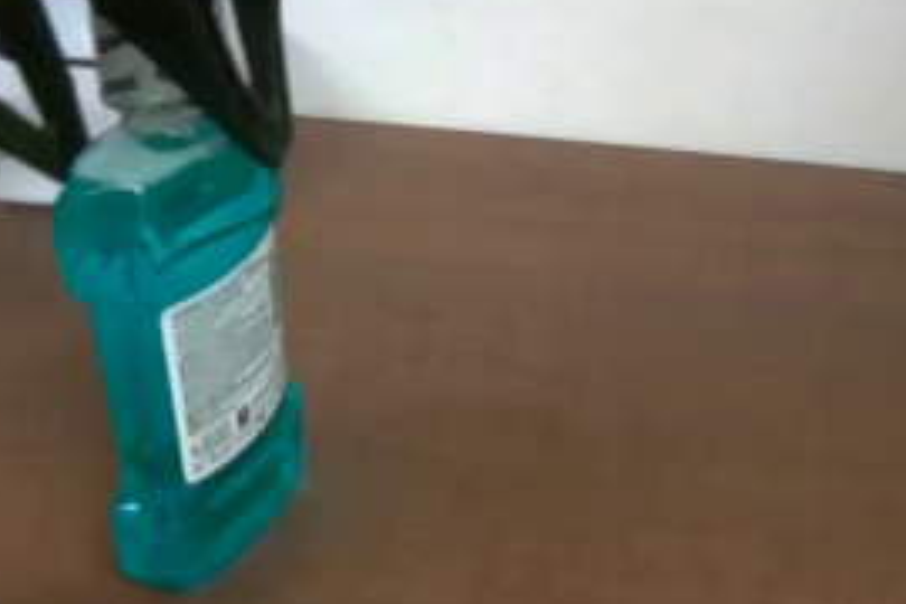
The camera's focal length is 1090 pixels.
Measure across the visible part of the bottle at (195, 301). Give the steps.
Physical size: about 4.9 cm
Edge pixels: (93, 312), (277, 294)
Size in pixels = sqrt((277 - 93)^2 + (312 - 294)^2) = 185 px
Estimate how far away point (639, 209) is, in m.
0.561
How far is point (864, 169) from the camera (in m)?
0.623
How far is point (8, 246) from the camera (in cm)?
48.5
